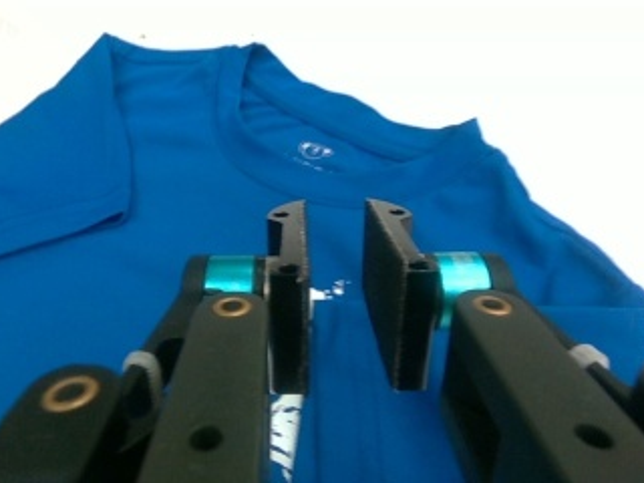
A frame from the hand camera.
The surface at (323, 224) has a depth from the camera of 184 mm.
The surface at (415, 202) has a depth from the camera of 183 mm.
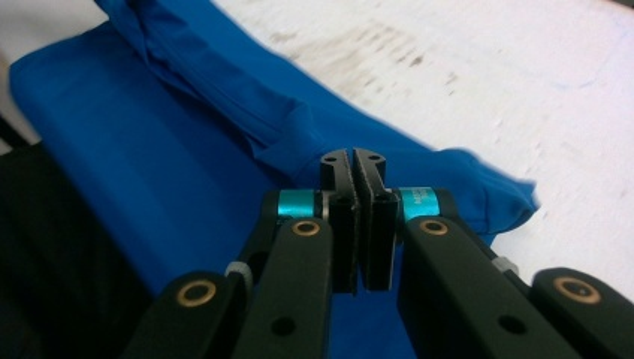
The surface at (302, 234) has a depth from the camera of 71 mm.
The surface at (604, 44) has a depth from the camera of 312 mm.
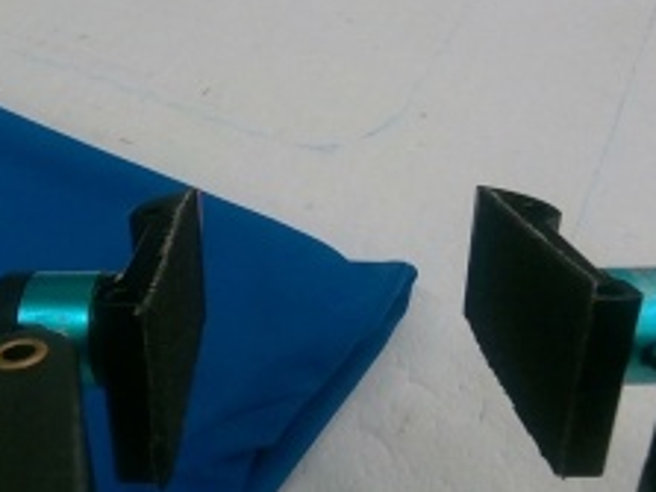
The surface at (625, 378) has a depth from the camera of 85 mm.
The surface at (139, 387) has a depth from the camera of 79 mm.
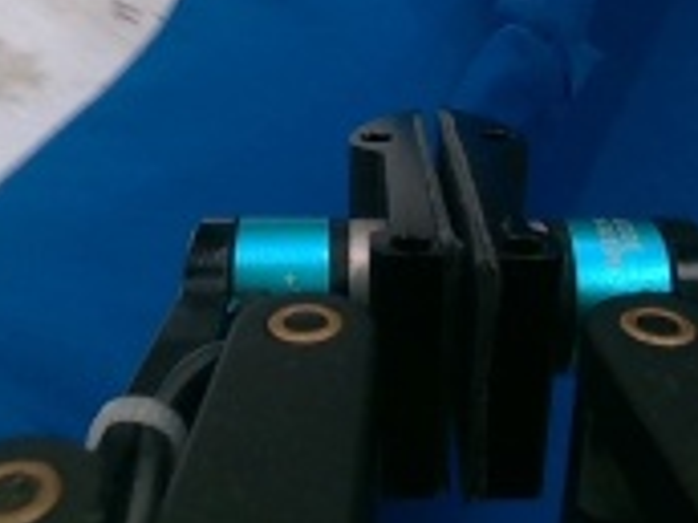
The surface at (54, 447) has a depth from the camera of 63 mm.
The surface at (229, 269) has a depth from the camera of 91 mm.
